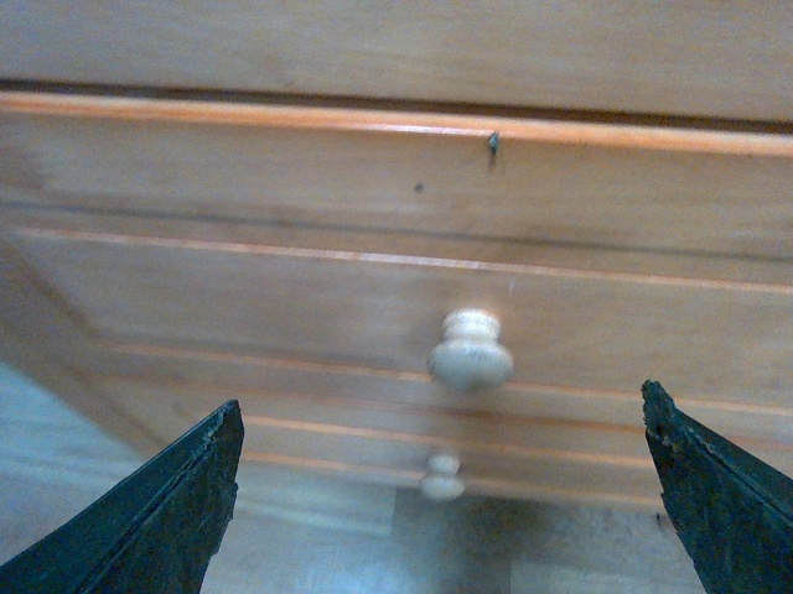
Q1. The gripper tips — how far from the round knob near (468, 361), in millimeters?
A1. That's about 46 millimeters.

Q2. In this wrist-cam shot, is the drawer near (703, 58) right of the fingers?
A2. Yes.

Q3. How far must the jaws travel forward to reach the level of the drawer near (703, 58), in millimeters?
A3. That'd be 14 millimeters.

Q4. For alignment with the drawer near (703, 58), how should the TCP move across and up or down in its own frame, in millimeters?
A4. Move the gripper 42 millimeters right and 64 millimeters up.

